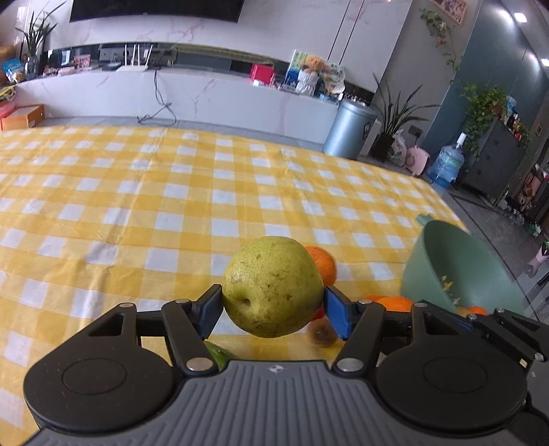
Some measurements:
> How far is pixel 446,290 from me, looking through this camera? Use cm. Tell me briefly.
Looking through the camera, pixel 446,290 is about 31.1 cm away.
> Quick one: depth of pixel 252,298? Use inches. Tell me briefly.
Pixel 252,298 appears at a camera distance of 4.8 in.
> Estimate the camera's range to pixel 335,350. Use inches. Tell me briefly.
In this image, the depth of pixel 335,350 is roughly 8.2 in.
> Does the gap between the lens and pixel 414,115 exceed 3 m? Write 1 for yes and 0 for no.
0
